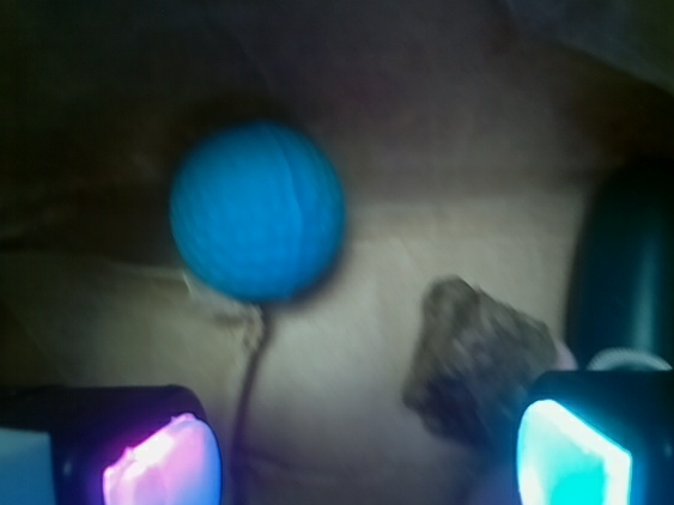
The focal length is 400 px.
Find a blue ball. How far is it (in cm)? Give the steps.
Position in the image: (257, 212)
Opposite edges: (236, 127), (280, 301)
Apparent span = √((280 - 236)² + (301 - 127)²) = 179 px
True span ≈ 4.1 cm
Depth = focal length × true span / apparent span = 400 × 4.1 / 179 = 9.2 cm
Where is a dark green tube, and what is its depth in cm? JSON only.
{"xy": [632, 262], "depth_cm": 9.4}
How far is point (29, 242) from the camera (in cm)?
11.0
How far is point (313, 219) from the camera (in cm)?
8.9
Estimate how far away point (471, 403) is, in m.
0.09
